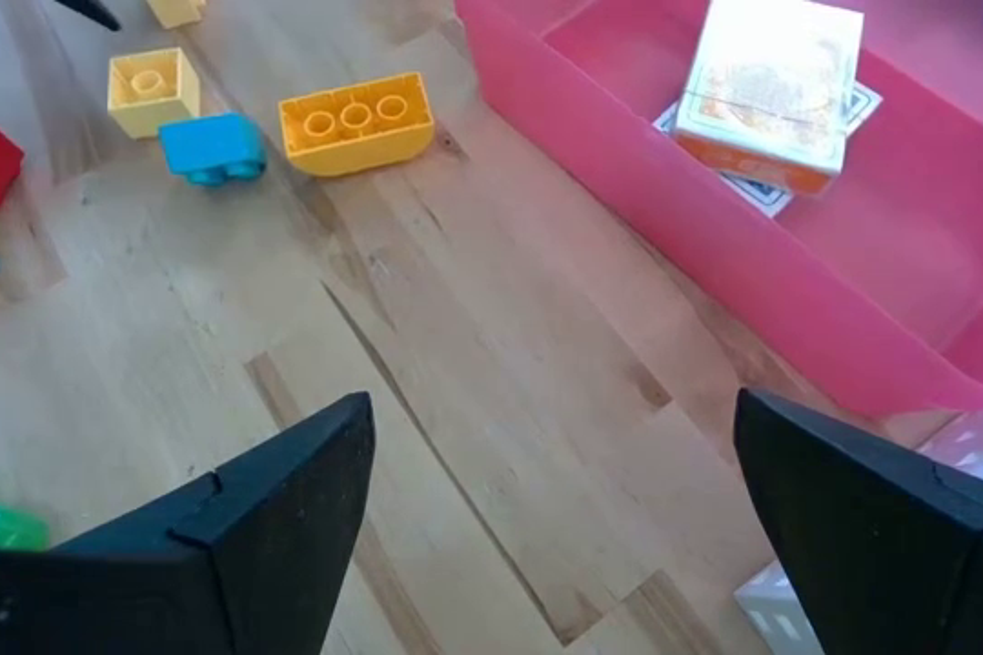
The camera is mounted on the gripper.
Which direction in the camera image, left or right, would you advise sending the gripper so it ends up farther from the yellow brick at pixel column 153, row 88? Right.
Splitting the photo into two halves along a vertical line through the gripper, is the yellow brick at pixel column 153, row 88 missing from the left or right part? Right.
